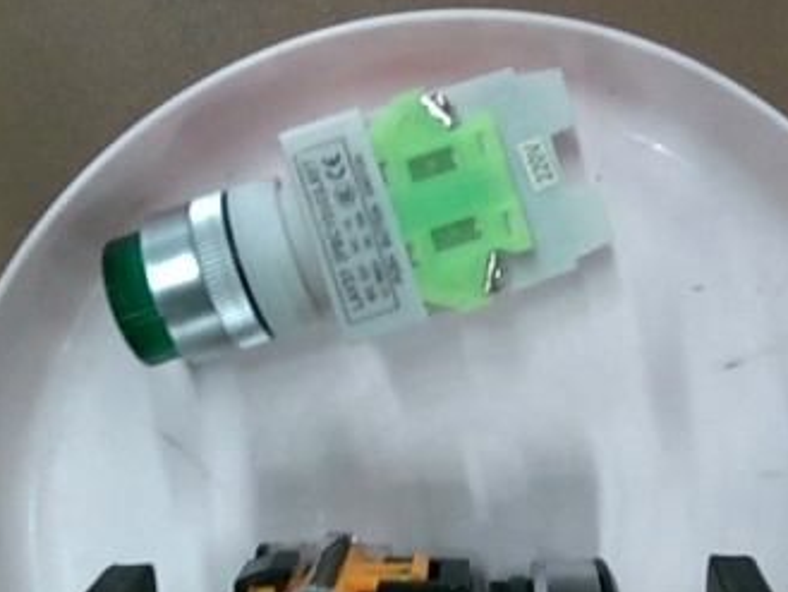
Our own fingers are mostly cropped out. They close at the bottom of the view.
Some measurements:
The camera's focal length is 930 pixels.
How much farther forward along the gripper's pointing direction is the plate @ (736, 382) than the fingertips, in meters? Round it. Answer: 0.02 meters
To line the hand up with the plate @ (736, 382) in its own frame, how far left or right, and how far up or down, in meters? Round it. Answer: 0.06 meters right; 0.03 meters up
